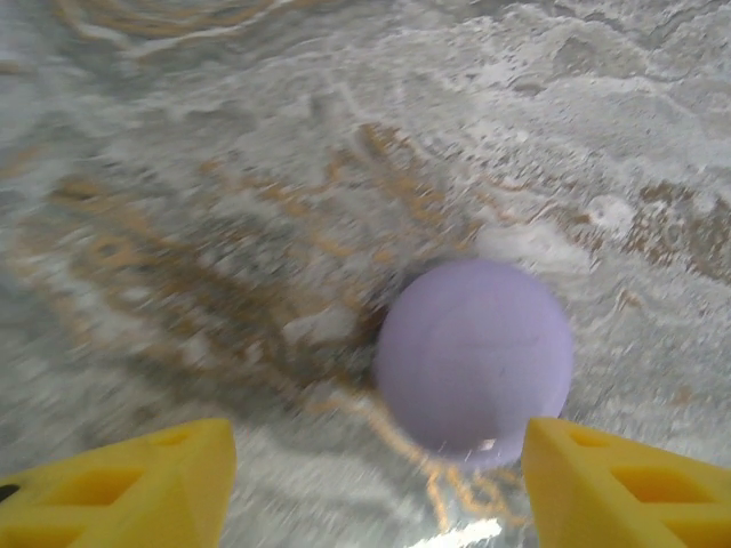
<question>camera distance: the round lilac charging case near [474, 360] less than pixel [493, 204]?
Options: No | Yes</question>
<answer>Yes</answer>
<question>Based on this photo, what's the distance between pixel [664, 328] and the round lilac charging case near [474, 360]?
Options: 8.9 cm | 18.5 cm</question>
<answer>8.9 cm</answer>
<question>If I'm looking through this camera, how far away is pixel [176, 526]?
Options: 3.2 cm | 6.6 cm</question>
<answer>6.6 cm</answer>
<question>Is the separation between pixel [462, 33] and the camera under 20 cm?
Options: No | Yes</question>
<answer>Yes</answer>
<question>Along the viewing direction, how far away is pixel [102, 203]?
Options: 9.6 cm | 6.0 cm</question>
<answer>9.6 cm</answer>
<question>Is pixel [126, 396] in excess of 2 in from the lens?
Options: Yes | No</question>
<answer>Yes</answer>
